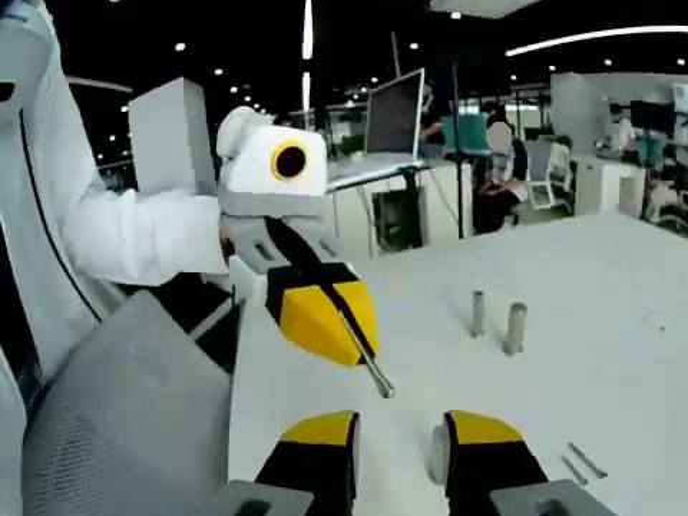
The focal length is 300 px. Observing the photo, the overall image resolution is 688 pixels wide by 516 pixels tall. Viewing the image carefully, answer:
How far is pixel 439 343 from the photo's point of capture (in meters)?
0.36

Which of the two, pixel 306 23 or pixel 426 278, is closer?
pixel 426 278

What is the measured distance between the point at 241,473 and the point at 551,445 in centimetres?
29.3

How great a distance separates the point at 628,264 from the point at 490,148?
1.44 m

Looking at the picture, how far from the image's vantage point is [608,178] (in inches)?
85.36

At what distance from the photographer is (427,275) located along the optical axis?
54.3 cm

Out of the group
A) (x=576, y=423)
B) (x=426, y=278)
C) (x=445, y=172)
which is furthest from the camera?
(x=445, y=172)

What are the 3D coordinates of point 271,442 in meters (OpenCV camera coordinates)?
(-0.080, 0.185, 0.265)

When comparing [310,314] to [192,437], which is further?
[192,437]

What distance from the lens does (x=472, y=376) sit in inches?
11.75

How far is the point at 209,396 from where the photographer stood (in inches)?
12.73

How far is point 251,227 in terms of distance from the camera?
0.20 m

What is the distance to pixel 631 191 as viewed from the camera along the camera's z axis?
2.24 meters

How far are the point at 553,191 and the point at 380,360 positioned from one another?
3326 mm

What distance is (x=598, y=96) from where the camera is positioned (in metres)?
3.27

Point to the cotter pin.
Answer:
(377, 374)

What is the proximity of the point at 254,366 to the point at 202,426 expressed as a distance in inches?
4.71

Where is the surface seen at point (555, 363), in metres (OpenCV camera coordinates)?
(0.242, 0.120, 0.275)
